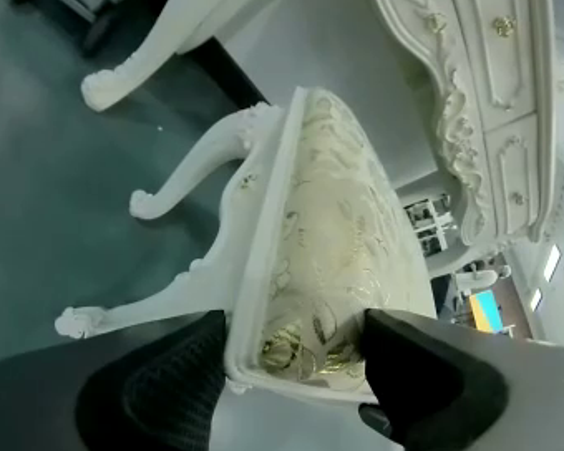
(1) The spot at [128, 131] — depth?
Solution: 46.5cm
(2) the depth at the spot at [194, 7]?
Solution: 26.1cm
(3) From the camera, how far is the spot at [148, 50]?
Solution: 32.8cm
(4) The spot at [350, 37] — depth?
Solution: 58.5cm
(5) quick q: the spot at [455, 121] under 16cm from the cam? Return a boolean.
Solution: false
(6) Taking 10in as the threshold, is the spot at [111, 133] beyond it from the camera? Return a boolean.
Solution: true
